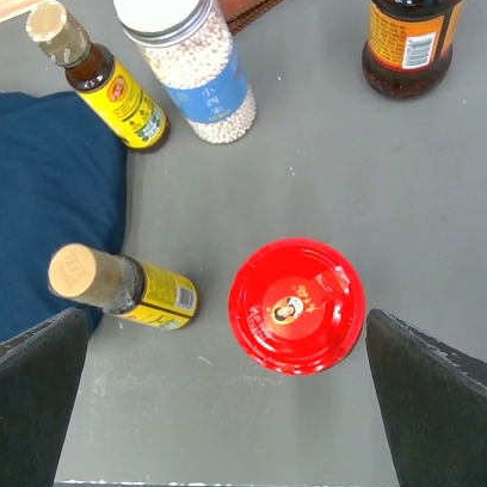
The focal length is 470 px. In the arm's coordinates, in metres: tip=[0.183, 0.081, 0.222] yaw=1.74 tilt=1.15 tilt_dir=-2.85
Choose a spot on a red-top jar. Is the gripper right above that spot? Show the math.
Red-top jar: at (417, 6)
Going straight down, the gripper lands at: (269, 339)
Offset right in the image ≈ 0.086 m
Offset up in the image ≈ 0.190 m
Image right, in the arm's axes = (cos(yaw), sin(yaw)) = (cos(1.74), sin(1.74)) = (-0.168, 0.986)
Image up, in the arm's axes = (-sin(yaw), cos(yaw)) = (-0.986, -0.168)
Move = offset right * image right + offset up * image up = 0.086 * (-0.168, 0.986) + 0.190 * (-0.986, -0.168) = (-0.202, 0.053) m
New position = tip + move = (0.183, 0.081) + (-0.202, 0.053) = (-0.019, 0.134) m
Length of the move = sqrt((-0.202)^2 + 0.053^2) = 0.209 m
Lined up (within 0.02 m)? 0.209 >= 0.02, so no
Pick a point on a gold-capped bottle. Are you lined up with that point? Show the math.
Gold-capped bottle: at (96, 73)
Going straight down, the gripper lands at: (269, 339)
Offset right in the image ≈ -0.118 m
Offset up in the image ≈ 0.180 m
Image right, in the arm's axes = (cos(yaw), sin(yaw)) = (cos(1.74), sin(1.74)) = (-0.168, 0.986)
Image up, in the arm's axes = (-sin(yaw), cos(yaw)) = (-0.986, -0.168)
Move = offset right * image right + offset up * image up = -0.118 * (-0.168, 0.986) + 0.180 * (-0.986, -0.168) = (-0.158, -0.147) m
New position = tip + move = (0.183, 0.081) + (-0.158, -0.147) = (0.025, -0.066) m
Length of the move = sqrt((-0.158)^2 + (-0.147)^2) = 0.216 m
Lined up (within 0.02 m)? 0.216 >= 0.02, so no
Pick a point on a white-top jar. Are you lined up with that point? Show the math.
White-top jar: at (167, 4)
Going straight down, the gripper lands at: (269, 339)
Offset right in the image ≈ -0.052 m
Offset up in the image ≈ 0.185 m
Image right, in the arm's axes = (cos(yaw), sin(yaw)) = (cos(1.74), sin(1.74)) = (-0.168, 0.986)
Image up, in the arm's axes = (-sin(yaw), cos(yaw)) = (-0.986, -0.168)
Move = offset right * image right + offset up * image up = -0.052 * (-0.168, 0.986) + 0.185 * (-0.986, -0.168) = (-0.174, -0.082) m
New position = tip + move = (0.183, 0.081) + (-0.174, -0.082) = (0.009, -0.001) m
Length of the move = sqrt((-0.174)^2 + (-0.082)^2) = 0.192 m
Lined up (within 0.02 m)? 0.192 >= 0.02, so no
